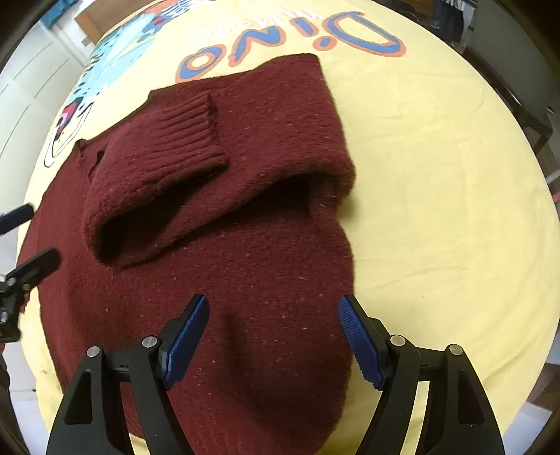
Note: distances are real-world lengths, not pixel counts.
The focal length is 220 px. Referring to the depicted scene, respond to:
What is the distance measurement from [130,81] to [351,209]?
1.531ft

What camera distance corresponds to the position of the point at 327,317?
0.412 feet

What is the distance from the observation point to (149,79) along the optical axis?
0.242 m

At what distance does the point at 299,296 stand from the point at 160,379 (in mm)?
94

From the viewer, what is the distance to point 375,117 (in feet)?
0.503

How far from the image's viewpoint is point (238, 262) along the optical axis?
140mm

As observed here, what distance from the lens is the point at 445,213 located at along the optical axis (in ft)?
0.418

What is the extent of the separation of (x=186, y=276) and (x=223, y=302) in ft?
0.110

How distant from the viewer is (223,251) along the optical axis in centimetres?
14.4

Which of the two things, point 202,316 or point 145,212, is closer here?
point 202,316

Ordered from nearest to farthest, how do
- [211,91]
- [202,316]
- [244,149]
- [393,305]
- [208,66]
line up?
1. [202,316]
2. [393,305]
3. [244,149]
4. [211,91]
5. [208,66]

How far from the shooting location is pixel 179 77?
0.218m

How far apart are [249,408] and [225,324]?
0.070m

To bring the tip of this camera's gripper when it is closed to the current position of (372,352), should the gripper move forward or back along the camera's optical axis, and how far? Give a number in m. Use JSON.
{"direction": "back", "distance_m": 0.062}

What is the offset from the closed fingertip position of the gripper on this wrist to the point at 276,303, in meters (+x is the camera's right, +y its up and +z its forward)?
(-0.001, -0.004, 0.002)

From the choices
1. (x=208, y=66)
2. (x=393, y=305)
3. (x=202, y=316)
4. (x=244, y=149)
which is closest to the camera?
(x=202, y=316)

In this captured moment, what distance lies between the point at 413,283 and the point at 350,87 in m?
0.185

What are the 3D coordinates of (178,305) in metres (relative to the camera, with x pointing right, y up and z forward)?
(-0.071, -0.048, 0.141)

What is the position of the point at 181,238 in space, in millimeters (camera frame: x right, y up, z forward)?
(-71, 0, 151)

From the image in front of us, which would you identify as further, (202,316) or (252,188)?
(252,188)

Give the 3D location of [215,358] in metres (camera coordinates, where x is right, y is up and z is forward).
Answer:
(-0.043, -0.084, 0.132)

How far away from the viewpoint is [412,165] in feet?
0.459

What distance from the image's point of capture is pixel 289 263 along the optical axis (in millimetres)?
136

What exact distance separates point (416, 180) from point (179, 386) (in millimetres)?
249

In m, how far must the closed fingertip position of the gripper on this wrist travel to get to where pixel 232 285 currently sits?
0.031

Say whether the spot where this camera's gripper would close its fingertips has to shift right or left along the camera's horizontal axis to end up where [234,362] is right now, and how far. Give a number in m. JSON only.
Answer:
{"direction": "left", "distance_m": 0.030}

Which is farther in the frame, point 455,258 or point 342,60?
point 342,60
